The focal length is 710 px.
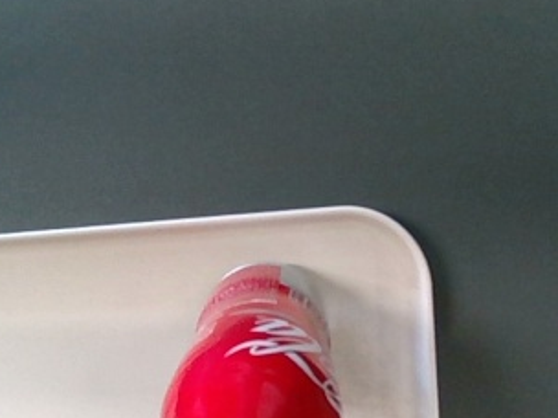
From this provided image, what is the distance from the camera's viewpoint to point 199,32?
1.051 ft

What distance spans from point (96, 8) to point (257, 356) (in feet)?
0.715

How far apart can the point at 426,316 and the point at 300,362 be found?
131mm

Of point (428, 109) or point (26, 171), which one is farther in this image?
point (26, 171)

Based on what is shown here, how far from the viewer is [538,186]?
28.8cm

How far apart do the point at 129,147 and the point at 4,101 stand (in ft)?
0.220

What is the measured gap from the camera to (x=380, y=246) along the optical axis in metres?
0.298

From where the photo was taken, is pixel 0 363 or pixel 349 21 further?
pixel 0 363

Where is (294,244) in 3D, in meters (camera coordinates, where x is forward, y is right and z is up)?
(0.306, 0.007, -0.016)

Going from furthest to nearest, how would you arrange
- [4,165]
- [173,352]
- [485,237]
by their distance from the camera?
[4,165] → [173,352] → [485,237]

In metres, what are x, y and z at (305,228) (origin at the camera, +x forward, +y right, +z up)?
(0.305, 0.011, -0.009)

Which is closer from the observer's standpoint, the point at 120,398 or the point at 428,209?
the point at 428,209

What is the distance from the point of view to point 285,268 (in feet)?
0.973

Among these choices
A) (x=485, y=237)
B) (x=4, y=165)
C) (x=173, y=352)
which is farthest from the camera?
(x=4, y=165)

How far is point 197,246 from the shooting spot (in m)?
0.314

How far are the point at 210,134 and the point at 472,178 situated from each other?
11.4cm

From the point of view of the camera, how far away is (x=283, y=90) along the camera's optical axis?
311 mm

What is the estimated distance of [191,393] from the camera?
0.548ft

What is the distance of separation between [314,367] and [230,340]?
0.076 feet

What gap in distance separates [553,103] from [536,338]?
0.095 metres

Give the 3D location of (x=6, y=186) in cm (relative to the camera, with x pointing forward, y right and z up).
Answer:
(33.5, -12.9, 1.0)

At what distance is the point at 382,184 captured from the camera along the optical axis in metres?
0.300

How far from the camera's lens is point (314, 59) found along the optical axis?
12.18 inches
